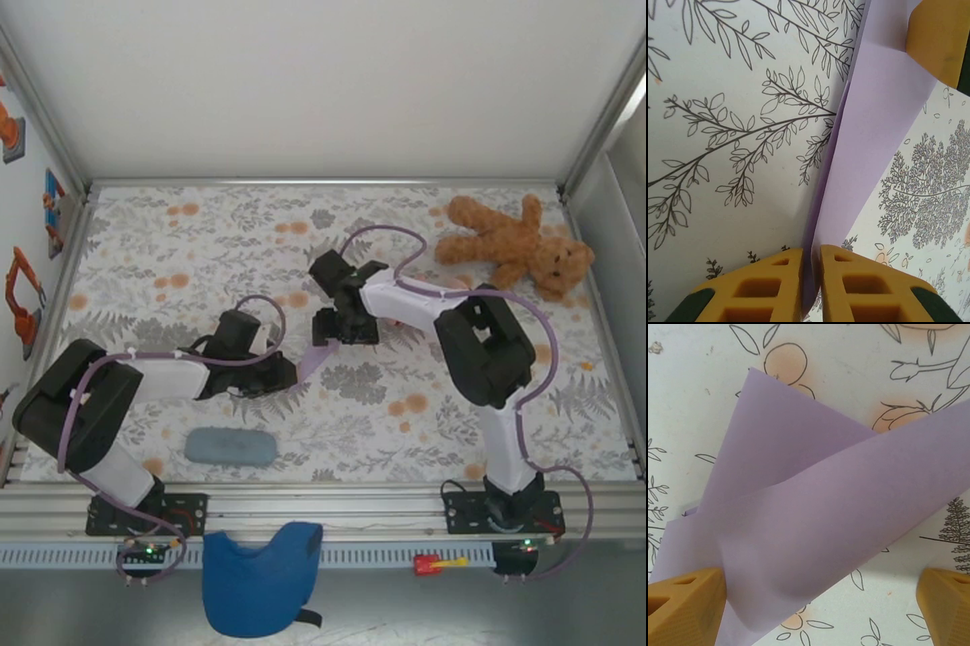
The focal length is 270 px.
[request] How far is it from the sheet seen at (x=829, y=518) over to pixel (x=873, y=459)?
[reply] My estimate is 0.022 m.
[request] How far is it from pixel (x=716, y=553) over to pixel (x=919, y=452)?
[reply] My estimate is 0.074 m.
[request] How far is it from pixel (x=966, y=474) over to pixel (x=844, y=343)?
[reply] My estimate is 0.051 m.
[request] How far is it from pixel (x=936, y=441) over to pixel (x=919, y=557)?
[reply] My estimate is 0.040 m.
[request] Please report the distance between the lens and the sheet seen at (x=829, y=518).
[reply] Depth: 0.078 m.
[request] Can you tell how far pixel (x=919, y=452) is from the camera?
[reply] 0.072 m, roughly.
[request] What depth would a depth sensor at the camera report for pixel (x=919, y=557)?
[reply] It's roughly 0.087 m from the lens.
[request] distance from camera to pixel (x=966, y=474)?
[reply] It's 0.074 m away.
